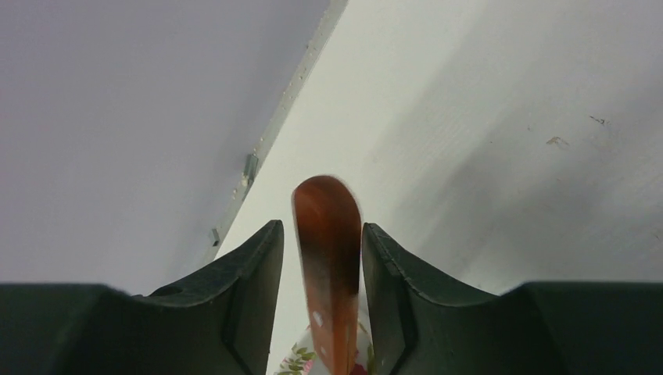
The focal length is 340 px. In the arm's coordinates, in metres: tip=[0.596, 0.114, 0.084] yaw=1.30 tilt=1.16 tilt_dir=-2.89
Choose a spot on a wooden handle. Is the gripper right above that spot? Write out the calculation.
Wooden handle: at (327, 266)
Spot straight below the gripper: (413, 223)
Offset right in the image: about 0.012 m, after correcting for the viewing angle (in raw pixels, the point is left of the landing spot)
Offset up in the image: about -0.014 m
Image right, in the arm's axes = (cos(yaw), sin(yaw)) = (cos(1.30), sin(1.30)) = (0.267, 0.964)
Image up, in the arm's axes = (-sin(yaw), cos(yaw)) = (-0.964, 0.267)
Move = offset right * image right + offset up * image up = 0.012 * (0.267, 0.964) + (-0.014) * (-0.964, 0.267) = (0.017, 0.008) m
New position = tip + move = (0.596, 0.114) + (0.017, 0.008) = (0.613, 0.122) m
Distance to move = sqrt(0.017^2 + 0.008^2) = 0.019 m
Lined up (within 0.02 m)? 0.019 < 0.02, so yes
